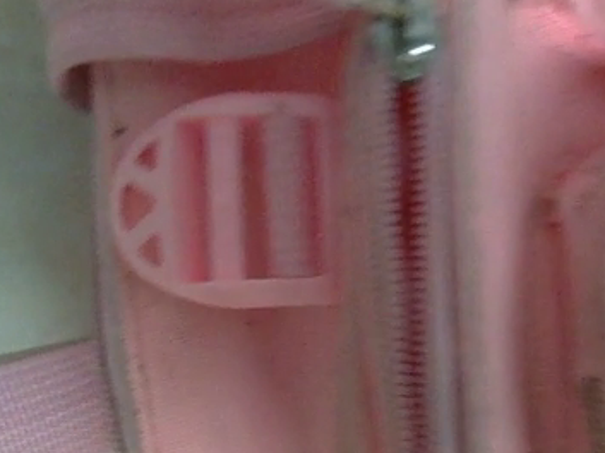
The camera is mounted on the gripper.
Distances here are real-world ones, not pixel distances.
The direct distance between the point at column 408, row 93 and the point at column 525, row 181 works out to 29 millimeters.
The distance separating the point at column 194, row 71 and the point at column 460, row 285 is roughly 60 millimeters.
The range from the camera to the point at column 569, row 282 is 123 millimeters.
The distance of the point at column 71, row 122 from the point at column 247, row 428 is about 72 millimeters.
